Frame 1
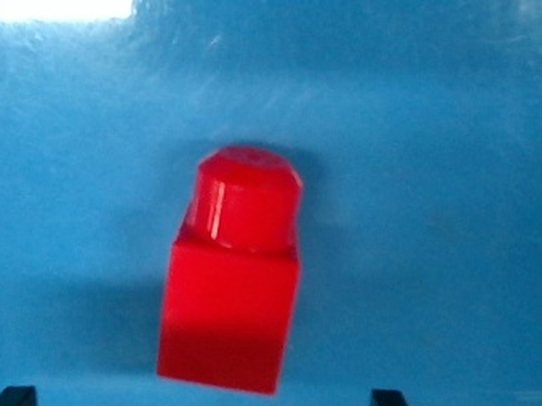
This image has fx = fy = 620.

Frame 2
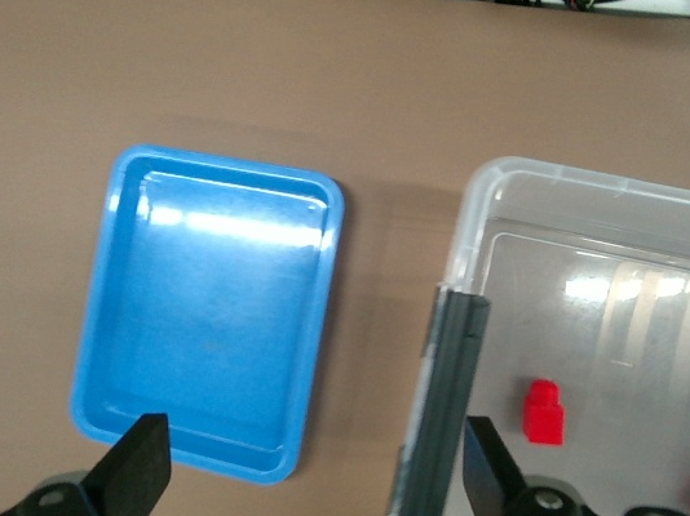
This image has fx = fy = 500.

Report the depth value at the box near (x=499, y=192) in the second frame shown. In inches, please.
The box near (x=499, y=192) in the second frame shown sits about 14.5 in away.

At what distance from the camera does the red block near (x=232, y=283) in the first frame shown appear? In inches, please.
I'd say 5.7 in.

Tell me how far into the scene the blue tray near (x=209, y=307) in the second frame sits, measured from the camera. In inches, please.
22.0 in or so.

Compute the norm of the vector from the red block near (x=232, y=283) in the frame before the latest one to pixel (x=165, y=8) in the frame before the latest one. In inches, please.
I'd say 2.8 in.

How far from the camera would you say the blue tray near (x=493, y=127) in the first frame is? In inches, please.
Roughly 6.5 in.

